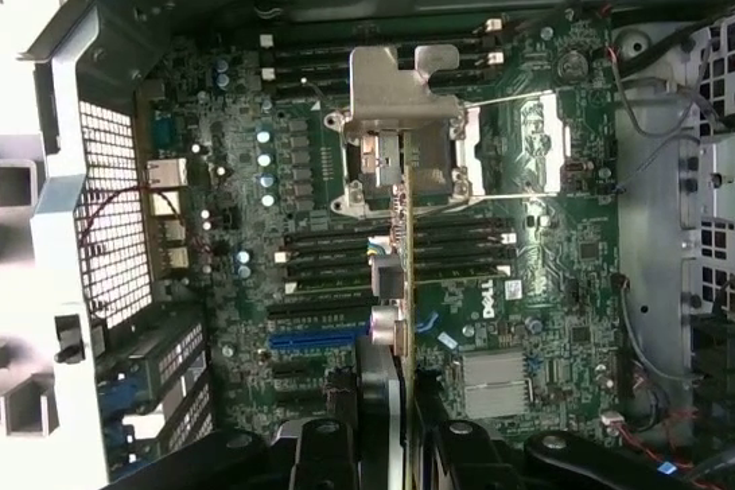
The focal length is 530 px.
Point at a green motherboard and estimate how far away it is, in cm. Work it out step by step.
Position in the image: (514, 265)
Opposite edges: (156, 228), (617, 228)
Apparent size = 617 - 156 = 461 px
True size ≈ 30.6 cm
Depth = focal length * true size / apparent size = 530 * 30.6 / 461 = 35.2 cm
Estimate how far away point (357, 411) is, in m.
0.131
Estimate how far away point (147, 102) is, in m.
0.327
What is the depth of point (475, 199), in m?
0.351
